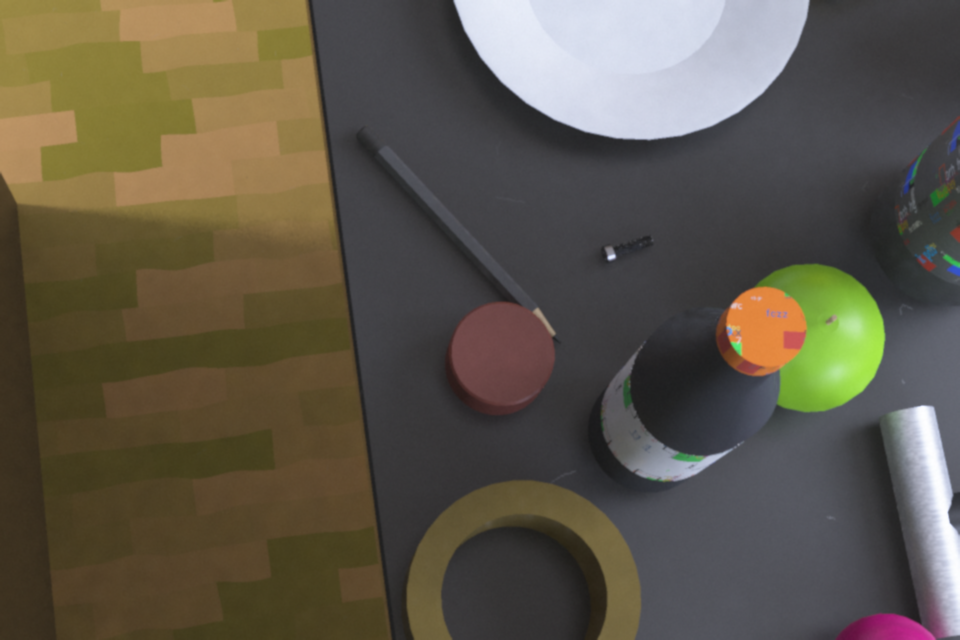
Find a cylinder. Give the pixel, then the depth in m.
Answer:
(499, 358), 0.856 m

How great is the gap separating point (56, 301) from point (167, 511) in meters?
0.223

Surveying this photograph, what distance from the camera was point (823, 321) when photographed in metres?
0.835

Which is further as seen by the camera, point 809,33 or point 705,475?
point 809,33

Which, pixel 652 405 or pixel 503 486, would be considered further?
pixel 503 486

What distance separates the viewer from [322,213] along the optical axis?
1.705 m

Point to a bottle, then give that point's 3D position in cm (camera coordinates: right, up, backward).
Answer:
(695,390), at (8.6, -2.8, -71.4)

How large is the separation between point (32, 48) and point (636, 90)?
3.145ft

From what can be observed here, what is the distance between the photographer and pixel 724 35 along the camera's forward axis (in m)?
0.928

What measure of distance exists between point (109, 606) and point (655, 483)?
34.67 inches

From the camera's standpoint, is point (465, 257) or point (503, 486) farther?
point (465, 257)

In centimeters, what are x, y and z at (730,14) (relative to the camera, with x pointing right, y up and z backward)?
(13.0, 15.9, -93.2)

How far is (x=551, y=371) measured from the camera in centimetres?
85.8

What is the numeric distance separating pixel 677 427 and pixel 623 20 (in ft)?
0.906

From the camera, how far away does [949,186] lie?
0.809 meters

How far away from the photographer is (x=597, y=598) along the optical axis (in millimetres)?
841

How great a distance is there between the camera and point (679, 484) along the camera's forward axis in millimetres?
872

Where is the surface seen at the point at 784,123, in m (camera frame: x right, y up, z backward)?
(0.158, 0.102, -0.927)

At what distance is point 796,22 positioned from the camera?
920mm
